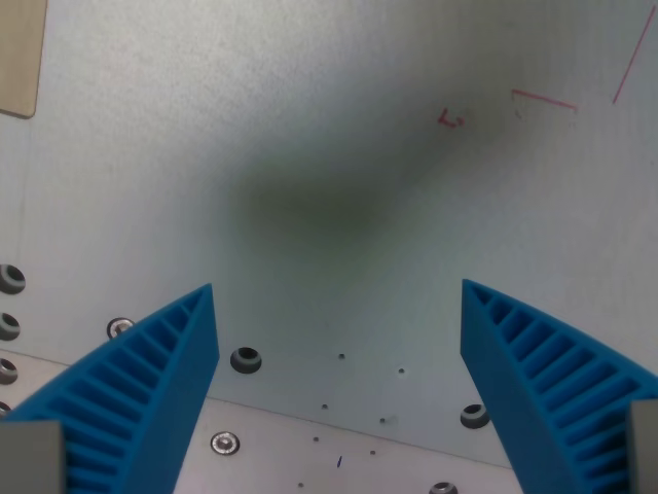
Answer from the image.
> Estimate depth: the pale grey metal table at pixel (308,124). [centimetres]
31.0 cm.
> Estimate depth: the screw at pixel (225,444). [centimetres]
38.8 cm.
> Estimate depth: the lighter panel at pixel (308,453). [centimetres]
39.0 cm.
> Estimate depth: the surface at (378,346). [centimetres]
36.1 cm.
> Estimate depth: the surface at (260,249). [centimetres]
33.7 cm.
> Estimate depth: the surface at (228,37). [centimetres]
29.4 cm.
